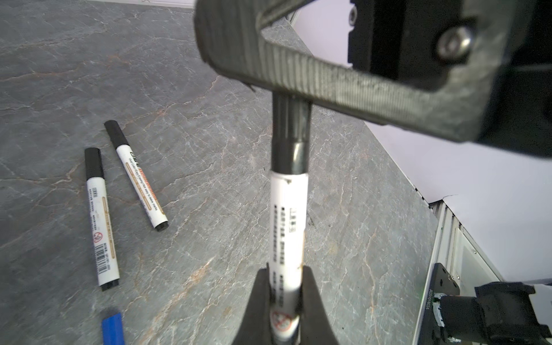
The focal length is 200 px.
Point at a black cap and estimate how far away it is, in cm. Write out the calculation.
Position in the image: (93, 156)
Opposite edges: (92, 147), (95, 177)
Size in the image = √((95 − 92)² + (177 − 147)²) = 30 px
True size ≈ 3.2 cm
Distance = focal length × true size ÷ size in the image = 200 × 3.2 ÷ 30 = 21.3 cm
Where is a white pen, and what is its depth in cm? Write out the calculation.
Position in the image: (158, 218)
Opposite edges: (109, 120), (163, 229)
Size in the image = √((163 − 109)² + (229 − 120)²) = 122 px
True size ≈ 13.8 cm
Distance = focal length × true size ÷ size in the image = 200 × 13.8 ÷ 122 = 22.6 cm
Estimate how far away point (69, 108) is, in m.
0.23
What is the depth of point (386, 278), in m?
0.35
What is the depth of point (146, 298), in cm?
19.0
